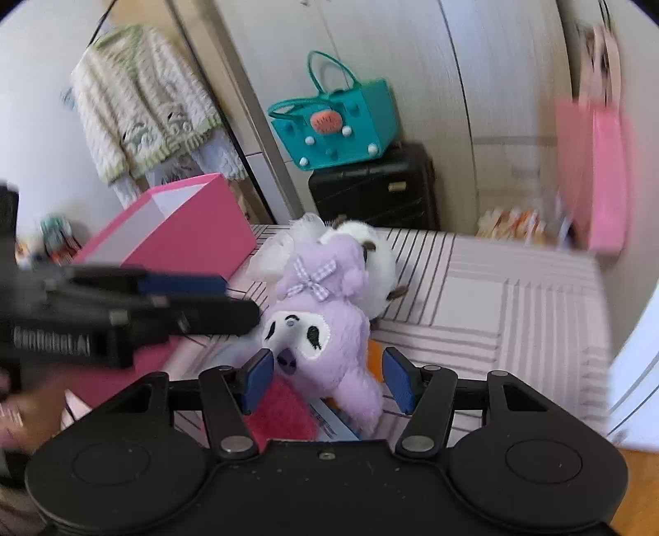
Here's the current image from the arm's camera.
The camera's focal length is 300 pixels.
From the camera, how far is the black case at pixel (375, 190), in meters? Close to 0.830 m.
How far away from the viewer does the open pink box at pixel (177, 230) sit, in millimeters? Depth: 288 mm.
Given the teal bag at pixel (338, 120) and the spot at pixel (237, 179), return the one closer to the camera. The teal bag at pixel (338, 120) is in front.
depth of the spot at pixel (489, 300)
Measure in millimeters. 227 mm.
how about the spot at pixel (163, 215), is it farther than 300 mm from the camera Yes.
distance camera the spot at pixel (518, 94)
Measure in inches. Roughly 24.6 in.
